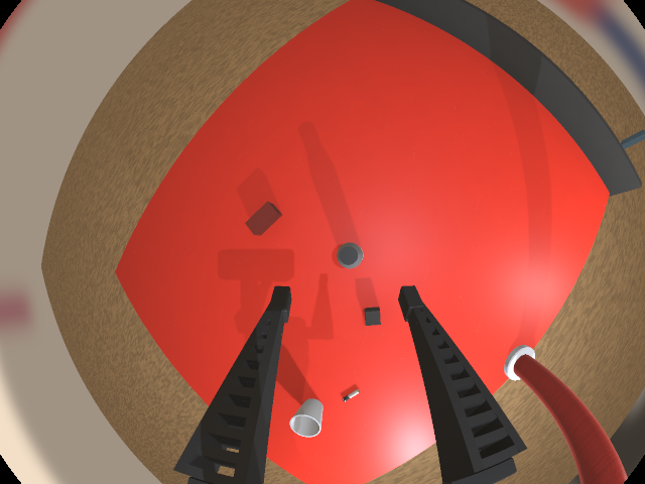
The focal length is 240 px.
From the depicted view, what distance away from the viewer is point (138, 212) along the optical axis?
175.9 cm

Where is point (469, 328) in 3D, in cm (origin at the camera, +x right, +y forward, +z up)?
(31.8, 43.2, -18.7)

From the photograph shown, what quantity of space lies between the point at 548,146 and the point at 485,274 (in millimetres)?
412

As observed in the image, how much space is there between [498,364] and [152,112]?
309.6cm

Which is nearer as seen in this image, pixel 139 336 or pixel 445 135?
pixel 445 135

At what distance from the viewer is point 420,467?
3.961 feet

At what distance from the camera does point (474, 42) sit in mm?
422

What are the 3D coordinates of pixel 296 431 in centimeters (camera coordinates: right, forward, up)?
(-5.6, 41.1, -41.4)

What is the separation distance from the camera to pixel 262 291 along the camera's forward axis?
0.518m

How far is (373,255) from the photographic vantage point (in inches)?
18.83

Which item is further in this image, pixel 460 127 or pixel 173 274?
pixel 173 274

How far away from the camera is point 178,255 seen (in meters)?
0.568

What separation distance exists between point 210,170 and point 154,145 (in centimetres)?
192.2

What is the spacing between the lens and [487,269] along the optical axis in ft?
1.413

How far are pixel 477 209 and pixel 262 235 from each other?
1.566ft

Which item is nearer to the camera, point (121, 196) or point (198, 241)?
point (198, 241)

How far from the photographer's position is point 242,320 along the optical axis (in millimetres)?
525
